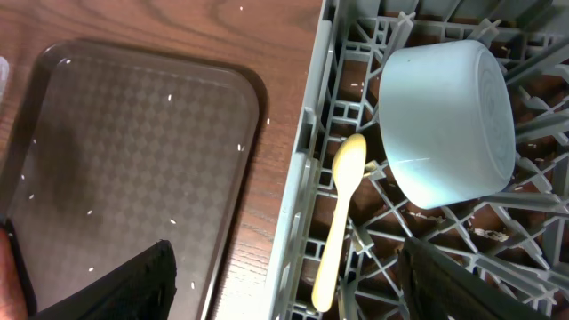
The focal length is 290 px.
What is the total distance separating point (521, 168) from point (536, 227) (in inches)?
1.93

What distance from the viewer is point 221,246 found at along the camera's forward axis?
296 millimetres

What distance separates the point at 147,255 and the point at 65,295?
0.35m

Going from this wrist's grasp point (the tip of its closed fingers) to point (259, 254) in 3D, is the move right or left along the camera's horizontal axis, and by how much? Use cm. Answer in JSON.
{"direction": "left", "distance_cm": 2.3}

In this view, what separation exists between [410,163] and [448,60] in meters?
0.06

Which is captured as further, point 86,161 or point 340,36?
point 86,161

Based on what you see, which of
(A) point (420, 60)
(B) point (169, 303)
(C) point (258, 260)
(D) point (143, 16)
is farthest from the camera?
(D) point (143, 16)

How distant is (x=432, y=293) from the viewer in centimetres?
7.7

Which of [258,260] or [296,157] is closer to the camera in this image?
[296,157]

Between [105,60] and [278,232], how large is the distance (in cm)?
31.2

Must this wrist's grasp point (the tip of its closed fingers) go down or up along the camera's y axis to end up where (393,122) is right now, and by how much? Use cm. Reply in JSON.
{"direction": "up", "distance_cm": 5.6}

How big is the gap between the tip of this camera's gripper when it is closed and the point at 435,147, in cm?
12.1

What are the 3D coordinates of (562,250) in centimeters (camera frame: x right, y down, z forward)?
(23.1, 7.6, 23.6)

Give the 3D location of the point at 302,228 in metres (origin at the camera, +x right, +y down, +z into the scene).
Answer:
(0.018, 0.058, 0.240)

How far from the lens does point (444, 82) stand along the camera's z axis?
16.3 centimetres

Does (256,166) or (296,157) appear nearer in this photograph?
(296,157)

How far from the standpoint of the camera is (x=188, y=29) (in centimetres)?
33.2

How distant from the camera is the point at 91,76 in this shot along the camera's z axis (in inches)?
13.74

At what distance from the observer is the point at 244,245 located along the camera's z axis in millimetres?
297

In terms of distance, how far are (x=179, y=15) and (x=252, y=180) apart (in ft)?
0.70

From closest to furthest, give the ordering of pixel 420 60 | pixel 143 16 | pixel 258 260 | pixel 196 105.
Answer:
pixel 420 60 → pixel 258 260 → pixel 196 105 → pixel 143 16

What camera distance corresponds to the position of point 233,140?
0.31m

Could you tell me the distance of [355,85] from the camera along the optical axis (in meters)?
0.29

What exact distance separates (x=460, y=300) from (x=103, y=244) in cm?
36.1

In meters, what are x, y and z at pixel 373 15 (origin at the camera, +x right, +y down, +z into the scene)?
(0.087, -0.135, 0.271)

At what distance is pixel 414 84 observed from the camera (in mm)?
170

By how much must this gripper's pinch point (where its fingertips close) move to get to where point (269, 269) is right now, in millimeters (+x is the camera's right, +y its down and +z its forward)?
(-8, 39, 96)
